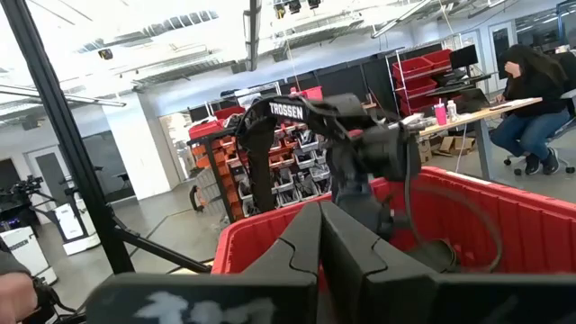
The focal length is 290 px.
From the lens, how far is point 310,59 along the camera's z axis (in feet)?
16.815

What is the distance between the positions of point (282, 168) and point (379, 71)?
2.980 m

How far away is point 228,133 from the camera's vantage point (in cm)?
246.2

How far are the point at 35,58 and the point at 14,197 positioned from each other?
385.0 centimetres

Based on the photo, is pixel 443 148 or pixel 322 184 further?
pixel 443 148

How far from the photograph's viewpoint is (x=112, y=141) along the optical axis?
5134mm

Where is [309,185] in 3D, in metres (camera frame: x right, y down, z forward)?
(0.173, 0.188, 2.512)

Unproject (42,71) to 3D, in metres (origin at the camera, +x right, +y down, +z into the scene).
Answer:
(-0.535, -0.201, 0.628)

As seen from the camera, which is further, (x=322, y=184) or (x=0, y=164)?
(x=0, y=164)

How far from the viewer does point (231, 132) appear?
2439 millimetres

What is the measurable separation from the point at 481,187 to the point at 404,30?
17.958ft

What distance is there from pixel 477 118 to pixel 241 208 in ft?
7.081

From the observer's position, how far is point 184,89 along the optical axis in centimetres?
522.5

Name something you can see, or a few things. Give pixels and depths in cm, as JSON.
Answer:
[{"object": "person", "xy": [531, 82], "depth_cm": 261.3}]

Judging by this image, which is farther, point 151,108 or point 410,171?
point 151,108

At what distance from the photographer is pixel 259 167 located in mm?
681

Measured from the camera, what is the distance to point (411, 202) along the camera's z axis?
2.021ft

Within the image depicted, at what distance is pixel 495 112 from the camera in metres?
2.485
